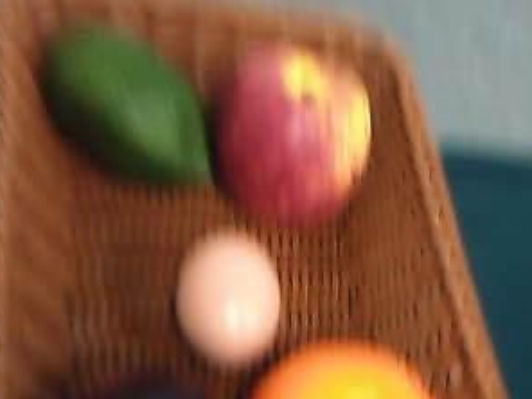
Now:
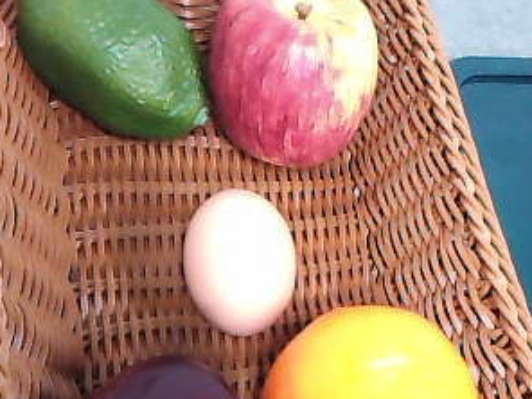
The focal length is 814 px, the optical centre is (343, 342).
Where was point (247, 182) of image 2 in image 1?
[240, 229]
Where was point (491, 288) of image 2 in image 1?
[461, 341]
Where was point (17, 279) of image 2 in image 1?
[17, 293]
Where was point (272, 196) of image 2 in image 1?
[262, 244]
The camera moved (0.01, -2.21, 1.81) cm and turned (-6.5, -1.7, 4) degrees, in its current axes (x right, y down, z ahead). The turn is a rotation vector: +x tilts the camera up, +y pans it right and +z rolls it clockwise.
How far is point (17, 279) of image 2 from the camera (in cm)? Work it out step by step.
Same point in image 1: (17, 293)
Lens distortion: small
With the camera's turn undone = (17, 293) rotated by (6.5, 1.7, -4) degrees = (35, 223)
Parallax in y = 223 - 279 = -56 px
Pixels from centre = 223 - 342 = -119 px
Depth = (focal length · move down - pixels from centre · move ahead) / parallax = (814 · (-2.21) - (-119) · 1.81) / (-56) = (-1798.94 - (-215.39)) / (-56) = -1583.55 / (-56) = 28.3 cm
